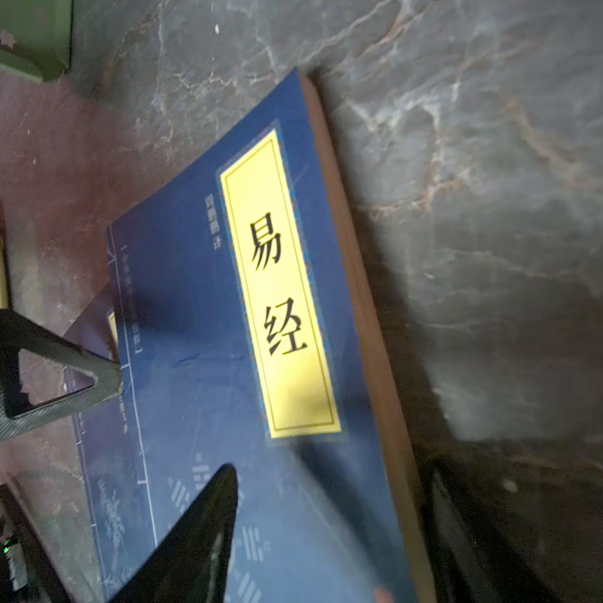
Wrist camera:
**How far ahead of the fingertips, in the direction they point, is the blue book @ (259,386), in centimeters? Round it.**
3 centimeters in the pointing direction.

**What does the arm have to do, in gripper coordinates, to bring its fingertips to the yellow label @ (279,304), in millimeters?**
The hand-frame displacement from the fingertips to the yellow label @ (279,304) is 16 millimeters to the left, 37 millimeters up and 34 millimeters forward.

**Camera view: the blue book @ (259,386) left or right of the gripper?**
Looks like left.

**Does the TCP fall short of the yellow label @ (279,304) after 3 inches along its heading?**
no

